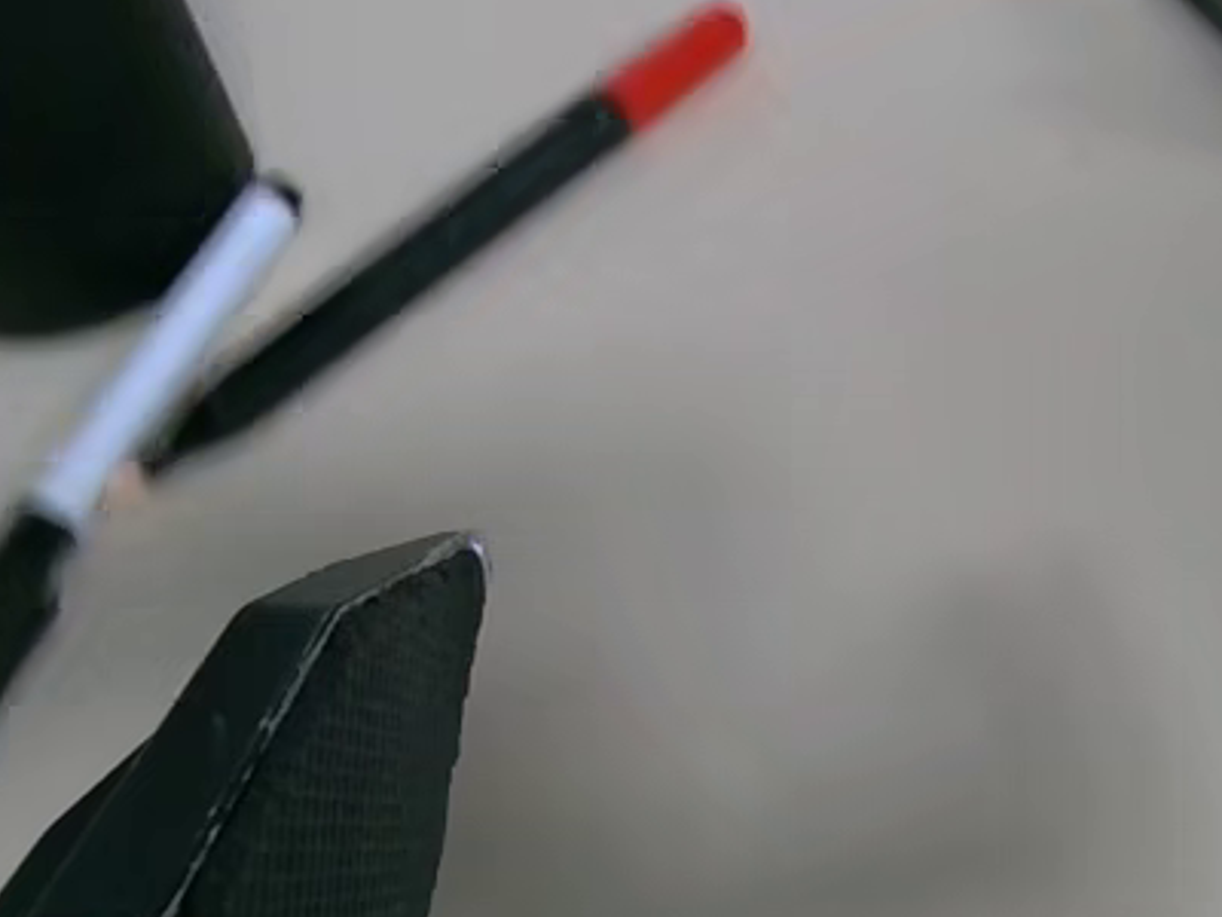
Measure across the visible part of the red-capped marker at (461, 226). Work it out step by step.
Actual size ≈ 13.1 cm
Endpoints: (144, 467), (741, 15)
Size in pixels = √((741 − 144)² + (467 − 15)²) = 749 px
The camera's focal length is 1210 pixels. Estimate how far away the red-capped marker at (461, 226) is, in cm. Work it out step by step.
Depth = focal length × actual size ÷ size in pixels = 1210 × 13.1 ÷ 749 = 21.2 cm
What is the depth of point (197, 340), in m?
0.191
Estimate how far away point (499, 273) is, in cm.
19.8
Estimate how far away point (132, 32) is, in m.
0.177
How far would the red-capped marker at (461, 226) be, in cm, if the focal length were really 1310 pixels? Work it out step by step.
Depth = focal length × actual size ÷ size in pixels = 1310 × 13.1 ÷ 749 = 22.9 cm
